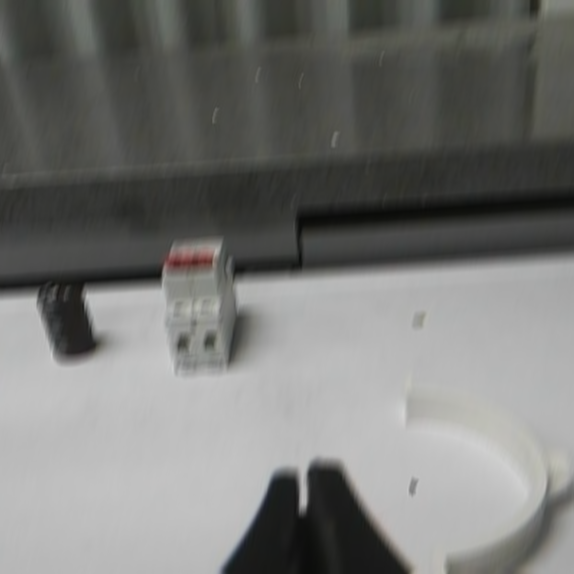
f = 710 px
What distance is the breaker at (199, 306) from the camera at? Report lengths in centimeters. 45.4
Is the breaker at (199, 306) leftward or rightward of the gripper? left
